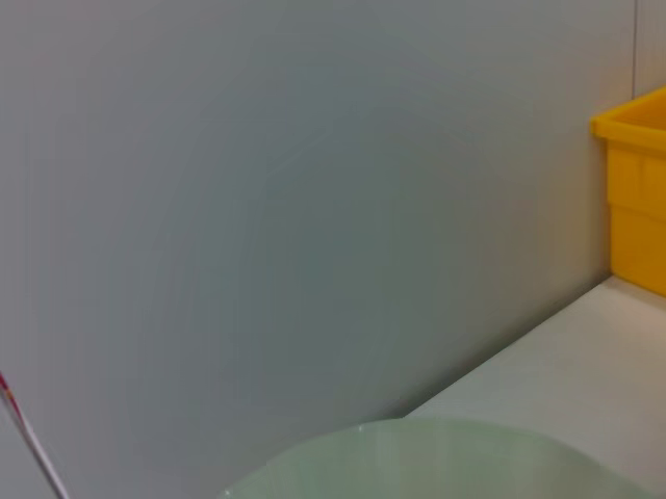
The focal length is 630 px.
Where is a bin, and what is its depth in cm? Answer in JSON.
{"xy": [632, 129], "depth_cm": 37.3}
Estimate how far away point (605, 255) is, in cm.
44.8
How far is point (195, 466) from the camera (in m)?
0.299
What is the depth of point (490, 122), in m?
0.346
